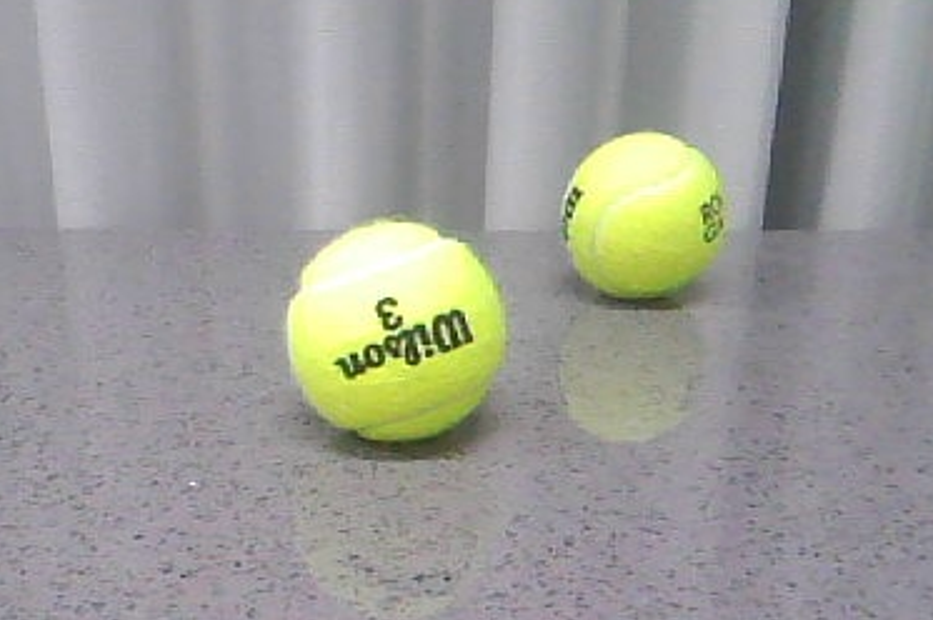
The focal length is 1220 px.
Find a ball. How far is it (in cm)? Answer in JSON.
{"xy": [393, 318], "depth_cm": 35.7}
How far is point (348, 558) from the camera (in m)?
0.322
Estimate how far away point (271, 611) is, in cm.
29.7
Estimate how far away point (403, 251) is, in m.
0.366
